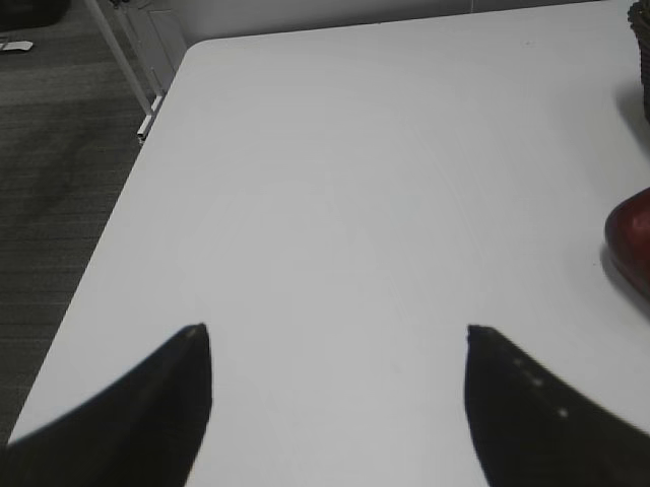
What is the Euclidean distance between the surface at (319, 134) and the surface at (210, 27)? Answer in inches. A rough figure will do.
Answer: The distance is about 10 in.
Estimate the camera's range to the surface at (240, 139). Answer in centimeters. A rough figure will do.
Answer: 51 cm.
